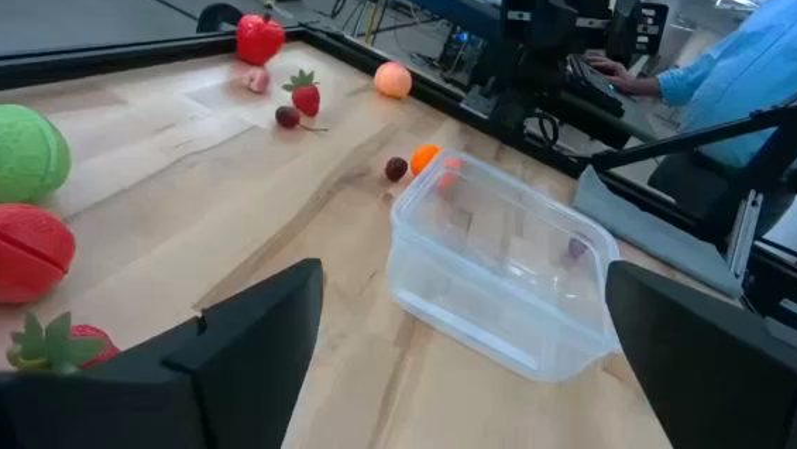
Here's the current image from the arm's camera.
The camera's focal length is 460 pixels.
### On which side, left or right, of the fingers is the small strawberry at pixel <301, 88>?
Options: left | right
left

### Give the along-axis distance from the fingertip plane to the small strawberry at pixel <301, 88>.
Options: 20 cm | 34 cm
34 cm

